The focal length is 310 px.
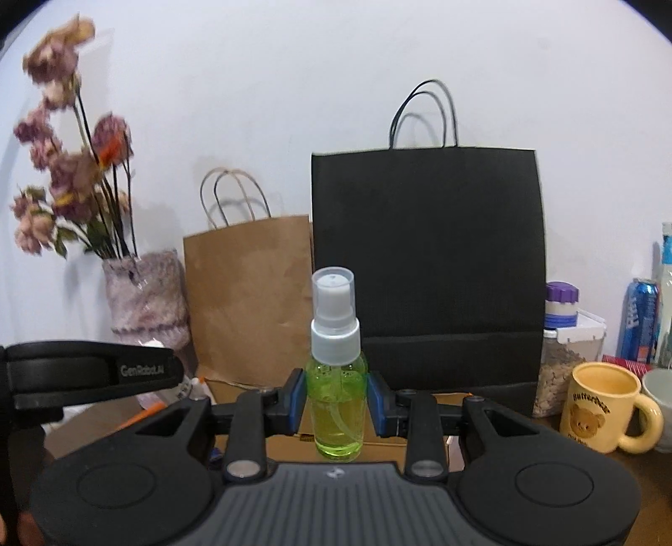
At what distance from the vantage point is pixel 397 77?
0.367m

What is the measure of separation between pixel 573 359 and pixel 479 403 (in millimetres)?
332

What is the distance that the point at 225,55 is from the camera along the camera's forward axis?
0.393 metres

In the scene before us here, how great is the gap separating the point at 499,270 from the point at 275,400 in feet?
0.919

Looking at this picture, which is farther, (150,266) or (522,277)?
(150,266)

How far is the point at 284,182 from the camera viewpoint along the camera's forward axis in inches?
16.85

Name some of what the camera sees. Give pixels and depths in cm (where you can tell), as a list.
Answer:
- yellow mug [605, 408]
- green spray bottle [336, 403]: 13.4 cm
- can [639, 319]
- jar [563, 357]: 30.5 cm

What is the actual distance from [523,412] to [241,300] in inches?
15.34

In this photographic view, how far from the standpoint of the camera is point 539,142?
1.156 feet

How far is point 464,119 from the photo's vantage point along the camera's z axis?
367 mm

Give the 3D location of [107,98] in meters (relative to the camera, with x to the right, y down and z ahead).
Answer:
(-0.516, -0.460, 0.440)

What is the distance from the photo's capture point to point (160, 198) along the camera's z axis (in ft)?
1.525

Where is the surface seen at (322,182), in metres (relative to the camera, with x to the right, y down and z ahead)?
(-0.016, -0.129, 0.316)

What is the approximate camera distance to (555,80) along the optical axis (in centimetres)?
31.7

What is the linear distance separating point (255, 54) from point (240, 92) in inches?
3.11

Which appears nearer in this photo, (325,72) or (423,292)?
(423,292)

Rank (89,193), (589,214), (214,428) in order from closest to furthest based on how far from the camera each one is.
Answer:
(214,428) → (89,193) → (589,214)

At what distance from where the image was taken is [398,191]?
11.99 inches
